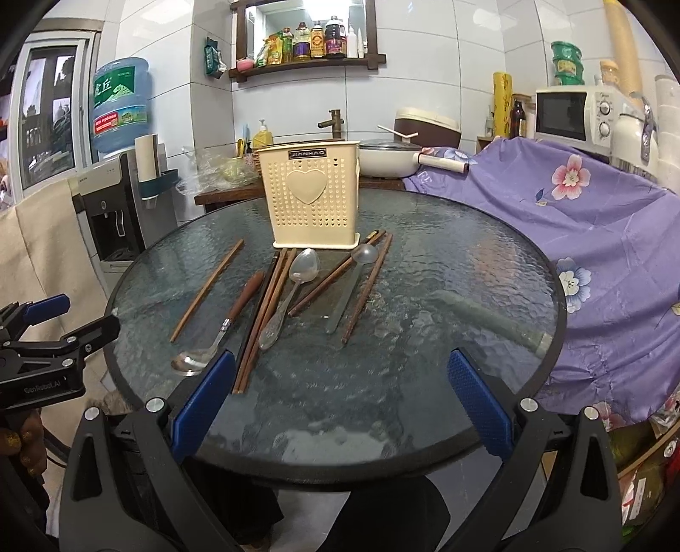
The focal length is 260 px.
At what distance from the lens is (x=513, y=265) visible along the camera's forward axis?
0.33m

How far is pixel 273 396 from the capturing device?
0.18 meters

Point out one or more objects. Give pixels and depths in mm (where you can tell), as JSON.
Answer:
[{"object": "perforated utensil holder", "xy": [313, 198], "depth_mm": 356}, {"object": "wooden-handled spoon", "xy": [221, 336], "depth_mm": 227}, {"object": "clear spoon", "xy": [293, 289]}, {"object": "glass table", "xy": [425, 382]}]

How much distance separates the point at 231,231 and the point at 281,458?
1.509ft

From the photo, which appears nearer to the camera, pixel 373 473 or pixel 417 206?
pixel 373 473

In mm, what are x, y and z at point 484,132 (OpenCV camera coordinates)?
(779, -763, 1100)

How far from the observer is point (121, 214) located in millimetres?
700

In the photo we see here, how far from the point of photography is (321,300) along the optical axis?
0.28 metres

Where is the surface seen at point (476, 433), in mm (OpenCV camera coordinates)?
(92, 108, 135)

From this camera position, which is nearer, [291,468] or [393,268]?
[291,468]

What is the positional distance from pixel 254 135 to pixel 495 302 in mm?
1336

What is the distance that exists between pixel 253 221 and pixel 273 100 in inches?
37.48

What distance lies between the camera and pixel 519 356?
0.623ft

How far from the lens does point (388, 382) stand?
0.19 metres

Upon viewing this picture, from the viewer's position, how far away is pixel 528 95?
761 mm

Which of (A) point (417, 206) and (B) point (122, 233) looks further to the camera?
(B) point (122, 233)

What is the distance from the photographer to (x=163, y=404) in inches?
2.45

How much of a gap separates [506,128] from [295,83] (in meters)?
1.05
